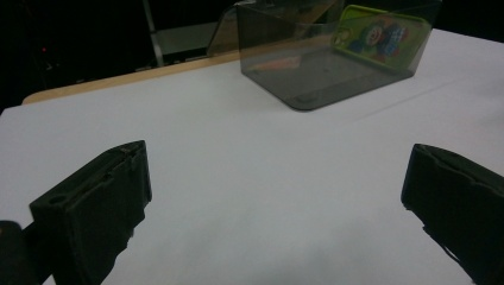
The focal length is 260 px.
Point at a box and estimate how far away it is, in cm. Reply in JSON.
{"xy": [328, 49], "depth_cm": 26.6}
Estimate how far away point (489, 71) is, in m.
0.385
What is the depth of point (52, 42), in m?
1.438
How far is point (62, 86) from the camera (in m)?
1.404
